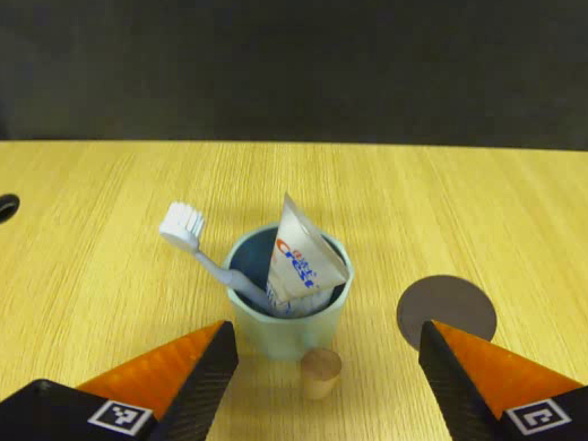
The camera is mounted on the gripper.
Tell me the distance from the viewpoint to the surface at (202, 91).
A) 26.0 cm
B) 59.1 cm
C) 39.2 cm
C
Which is nearer to the camera, would you say: the surface at (227, 167) or the surface at (524, 277)?
A) the surface at (524, 277)
B) the surface at (227, 167)
A
Who is nearer to the camera, the surface at (16, 160) or the surface at (587, 256)?
A) the surface at (587, 256)
B) the surface at (16, 160)
A
So how far away from us is the surface at (572, 196) in this picture?
A) 15.4 cm
B) 25.1 cm
C) 40.9 cm
D) 9.5 cm
C
Does the surface at (132, 171) fall at a range of less than 95 cm from the camera?
A) Yes
B) No
A
Report the point-to-point distance between the surface at (202, 91) and the surface at (132, 171).
A) 7.0 cm
B) 14.9 cm
B
What is the Euclidean distance between the surface at (16, 160) and the surface at (572, 196)?
A) 120.9 cm
B) 84.2 cm
C) 58.7 cm
D) 173.6 cm
B
